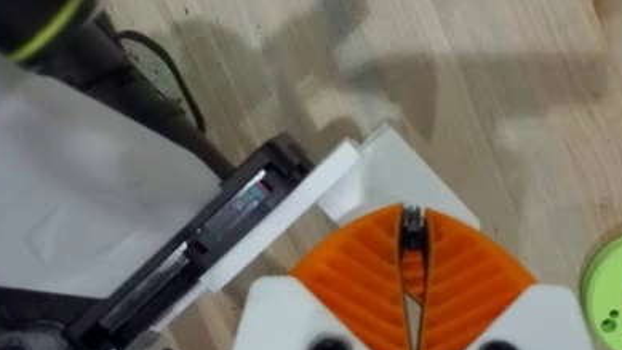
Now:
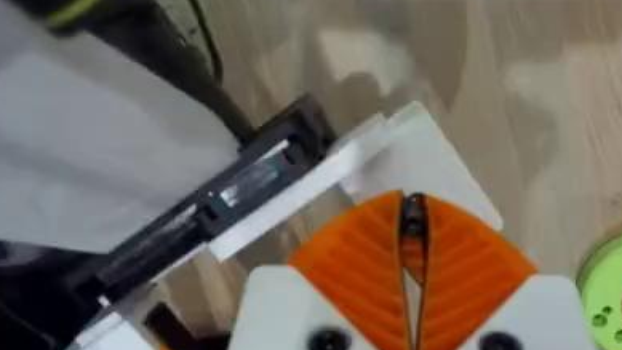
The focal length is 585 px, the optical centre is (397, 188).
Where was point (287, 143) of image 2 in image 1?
[264, 172]
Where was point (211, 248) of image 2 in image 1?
[206, 282]
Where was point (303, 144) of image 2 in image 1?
[279, 171]
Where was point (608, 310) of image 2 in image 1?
[615, 314]
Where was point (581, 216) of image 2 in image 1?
[573, 225]
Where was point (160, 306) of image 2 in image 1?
out of view
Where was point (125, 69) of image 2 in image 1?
[103, 118]
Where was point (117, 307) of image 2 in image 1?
out of view
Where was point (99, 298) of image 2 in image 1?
out of view
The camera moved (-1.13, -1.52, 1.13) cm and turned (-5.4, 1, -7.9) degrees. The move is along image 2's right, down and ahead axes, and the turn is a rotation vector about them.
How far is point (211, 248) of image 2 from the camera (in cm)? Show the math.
In image 1: (206, 282)
Lens distortion: small
Corrected for the turn = (206, 282) rotated by (5.4, -1, 7.9) degrees = (189, 199)
Parallax in y = 199 − 248 = -49 px
Pixels from centre = 199 − 188 = 11 px
Depth = (focal length × move down − pixels from centre × move ahead) ÷ parallax = (585 × (-1.52) − 11 × 1.13) ÷ (-49) = (-889.2 − 12.43) ÷ (-49) = -901.63 ÷ (-49) = 18.4 cm
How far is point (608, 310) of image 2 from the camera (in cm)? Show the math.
In image 1: (615, 314)
Lens distortion: small
Corrected for the turn = (615, 314) rotated by (5.4, -1, 7.9) degrees = (585, 284)
Parallax in y = 284 − 310 = -26 px
Pixels from centre = 284 − 188 = 96 px
Depth = (focal length × move down − pixels from centre × move ahead) ÷ parallax = (585 × (-1.52) − 96 × 1.13) ÷ (-26) = (-889.2 − 108.48) ÷ (-26) = -997.68 ÷ (-26) = 38.4 cm
